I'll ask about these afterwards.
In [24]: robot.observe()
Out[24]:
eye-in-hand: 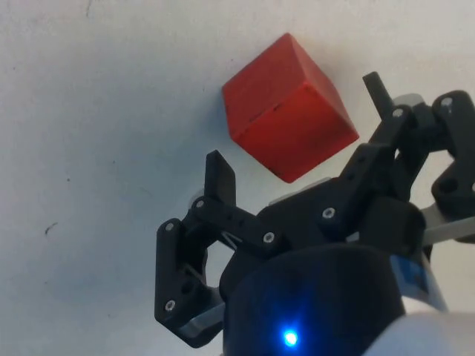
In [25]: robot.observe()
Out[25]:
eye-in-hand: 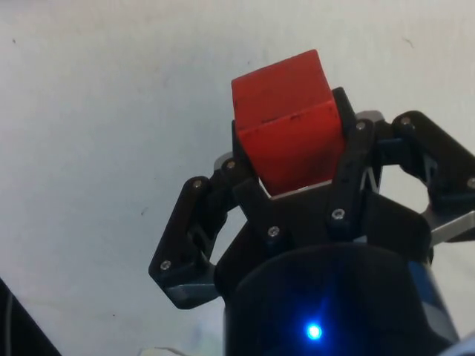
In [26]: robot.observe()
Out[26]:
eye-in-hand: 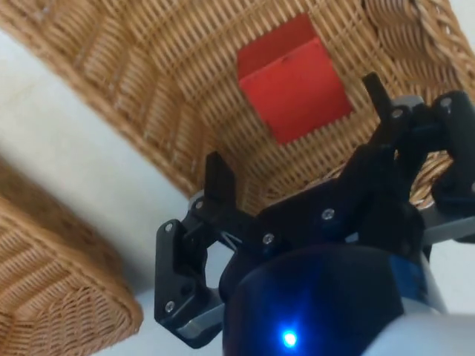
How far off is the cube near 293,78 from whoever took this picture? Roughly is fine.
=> 252mm
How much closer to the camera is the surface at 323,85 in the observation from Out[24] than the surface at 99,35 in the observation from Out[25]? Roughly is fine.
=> 175mm
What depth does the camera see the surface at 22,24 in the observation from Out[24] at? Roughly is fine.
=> 227mm
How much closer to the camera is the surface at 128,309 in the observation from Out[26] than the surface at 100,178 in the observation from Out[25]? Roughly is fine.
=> 141mm
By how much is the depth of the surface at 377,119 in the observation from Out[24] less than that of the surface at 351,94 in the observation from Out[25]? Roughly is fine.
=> 153mm
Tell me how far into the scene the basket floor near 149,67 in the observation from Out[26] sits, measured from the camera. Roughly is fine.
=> 292mm
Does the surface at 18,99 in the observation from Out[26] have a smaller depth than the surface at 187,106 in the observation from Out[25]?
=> yes
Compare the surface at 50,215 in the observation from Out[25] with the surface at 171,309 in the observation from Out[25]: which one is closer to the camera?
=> the surface at 50,215 in the observation from Out[25]
